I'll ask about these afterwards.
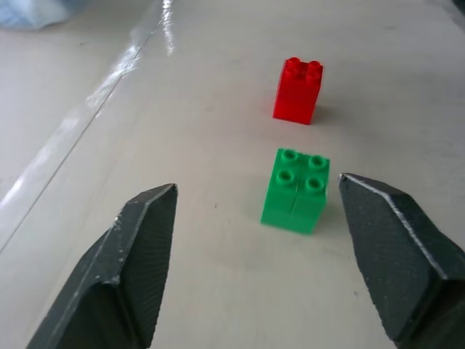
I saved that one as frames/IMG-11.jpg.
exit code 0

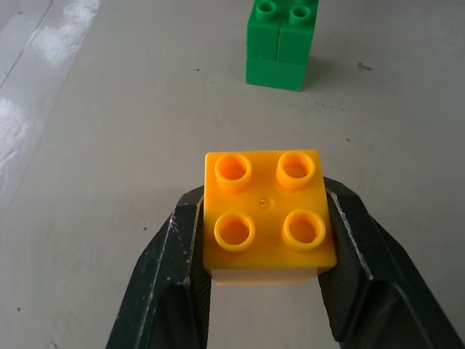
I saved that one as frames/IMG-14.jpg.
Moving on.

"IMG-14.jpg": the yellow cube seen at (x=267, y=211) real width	33 millimetres
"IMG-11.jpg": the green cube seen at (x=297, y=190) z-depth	153 millimetres
